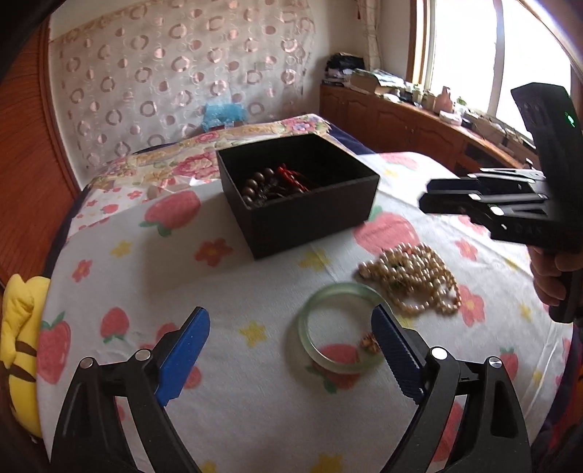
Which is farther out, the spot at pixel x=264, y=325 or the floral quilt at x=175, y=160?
The floral quilt at x=175, y=160

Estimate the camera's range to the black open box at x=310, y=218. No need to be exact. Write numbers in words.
Eighteen centimetres

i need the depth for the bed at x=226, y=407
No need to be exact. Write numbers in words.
Eleven centimetres

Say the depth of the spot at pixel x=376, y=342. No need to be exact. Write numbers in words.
Fourteen centimetres

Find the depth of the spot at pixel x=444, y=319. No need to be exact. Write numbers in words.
Fifteen centimetres

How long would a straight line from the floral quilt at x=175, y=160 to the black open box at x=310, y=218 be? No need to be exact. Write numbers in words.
One hundred nine centimetres

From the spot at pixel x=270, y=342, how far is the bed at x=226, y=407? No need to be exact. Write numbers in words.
Six centimetres

